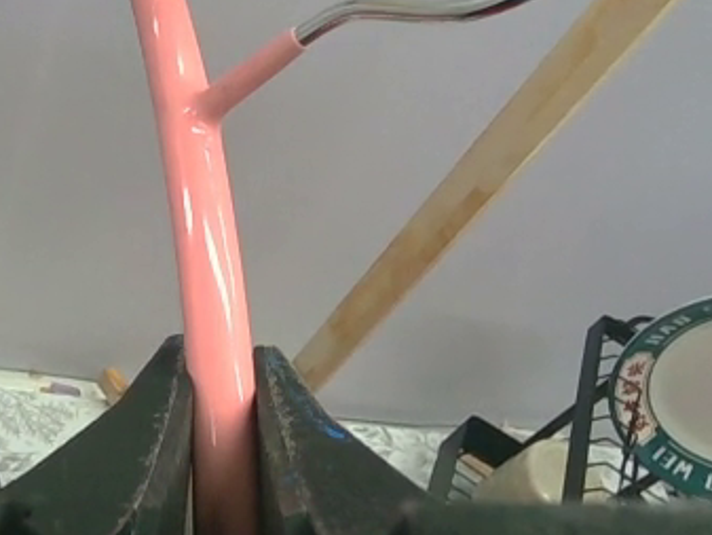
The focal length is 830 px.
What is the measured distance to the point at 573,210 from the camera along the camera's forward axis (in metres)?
0.688

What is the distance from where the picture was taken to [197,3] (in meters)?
0.483

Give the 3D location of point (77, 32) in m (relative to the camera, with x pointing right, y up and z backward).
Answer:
(-0.167, 0.141, -0.477)

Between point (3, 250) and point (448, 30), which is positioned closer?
point (448, 30)

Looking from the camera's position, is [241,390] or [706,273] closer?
[241,390]

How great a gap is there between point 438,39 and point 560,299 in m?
0.320

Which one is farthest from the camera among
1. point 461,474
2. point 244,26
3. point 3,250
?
point 461,474

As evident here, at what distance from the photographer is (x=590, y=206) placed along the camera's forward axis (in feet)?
2.256

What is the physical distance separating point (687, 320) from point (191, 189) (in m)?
0.559

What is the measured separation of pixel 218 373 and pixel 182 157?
0.112 ft

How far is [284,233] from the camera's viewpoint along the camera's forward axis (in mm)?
640

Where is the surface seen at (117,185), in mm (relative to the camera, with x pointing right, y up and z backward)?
(-169, 59, -572)

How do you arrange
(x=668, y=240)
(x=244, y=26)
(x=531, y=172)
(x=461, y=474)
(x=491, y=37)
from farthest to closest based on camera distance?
(x=461, y=474) > (x=668, y=240) > (x=531, y=172) > (x=491, y=37) > (x=244, y=26)

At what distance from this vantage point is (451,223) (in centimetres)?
40.7

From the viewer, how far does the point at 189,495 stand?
10.7 centimetres

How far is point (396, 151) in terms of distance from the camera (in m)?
0.600

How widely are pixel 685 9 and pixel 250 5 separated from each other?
0.924 feet

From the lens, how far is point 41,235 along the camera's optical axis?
59.1cm

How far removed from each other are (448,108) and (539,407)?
43.8cm

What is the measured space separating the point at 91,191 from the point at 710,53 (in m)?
0.435

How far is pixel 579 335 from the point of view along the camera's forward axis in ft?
2.701

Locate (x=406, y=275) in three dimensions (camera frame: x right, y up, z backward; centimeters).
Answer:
(2.5, -0.4, -43.2)

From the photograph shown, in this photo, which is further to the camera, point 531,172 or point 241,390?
point 531,172
